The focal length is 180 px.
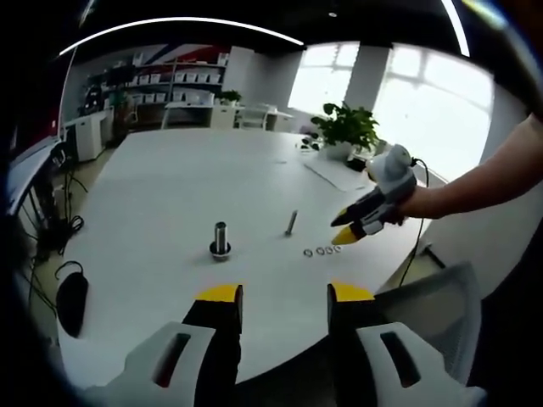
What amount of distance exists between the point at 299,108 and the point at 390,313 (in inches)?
163.48

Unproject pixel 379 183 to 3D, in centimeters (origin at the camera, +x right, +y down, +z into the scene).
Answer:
(15.4, -3.6, 25.5)

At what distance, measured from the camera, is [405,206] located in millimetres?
247

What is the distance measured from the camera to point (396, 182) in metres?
0.237

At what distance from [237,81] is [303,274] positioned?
17.626 feet

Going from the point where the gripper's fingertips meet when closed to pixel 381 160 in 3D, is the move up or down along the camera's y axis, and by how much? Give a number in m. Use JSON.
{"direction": "up", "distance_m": 0.123}

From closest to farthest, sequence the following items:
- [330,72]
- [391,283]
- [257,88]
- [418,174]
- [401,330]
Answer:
[401,330], [391,283], [418,174], [330,72], [257,88]

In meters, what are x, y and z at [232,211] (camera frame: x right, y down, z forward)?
(-0.112, 0.012, 0.395)

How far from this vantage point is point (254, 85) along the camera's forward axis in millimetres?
4354

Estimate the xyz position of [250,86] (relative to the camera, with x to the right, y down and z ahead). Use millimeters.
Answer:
(-925, -3471, 4330)

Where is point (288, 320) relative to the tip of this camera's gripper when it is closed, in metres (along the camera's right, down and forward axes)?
(0.012, 0.112, 0.093)

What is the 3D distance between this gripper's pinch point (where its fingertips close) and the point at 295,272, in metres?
0.186

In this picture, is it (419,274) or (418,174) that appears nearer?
(419,274)

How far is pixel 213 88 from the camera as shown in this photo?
3.858m

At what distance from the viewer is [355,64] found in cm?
222.9

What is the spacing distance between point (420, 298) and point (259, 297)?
1.107ft

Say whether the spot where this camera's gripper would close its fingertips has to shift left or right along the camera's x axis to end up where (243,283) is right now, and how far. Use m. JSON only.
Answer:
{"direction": "left", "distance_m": 0.058}

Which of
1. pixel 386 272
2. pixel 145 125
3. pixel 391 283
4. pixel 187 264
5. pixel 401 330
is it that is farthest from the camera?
pixel 145 125

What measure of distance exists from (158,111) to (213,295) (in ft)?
17.228

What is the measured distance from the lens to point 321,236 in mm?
397

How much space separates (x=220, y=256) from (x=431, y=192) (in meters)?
0.368

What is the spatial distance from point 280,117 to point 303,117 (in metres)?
0.817

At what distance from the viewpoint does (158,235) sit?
10.87 inches

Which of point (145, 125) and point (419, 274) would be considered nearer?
point (419, 274)

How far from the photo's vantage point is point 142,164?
46.8 cm

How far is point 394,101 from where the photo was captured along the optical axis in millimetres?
1975

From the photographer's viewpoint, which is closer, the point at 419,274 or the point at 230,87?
the point at 419,274
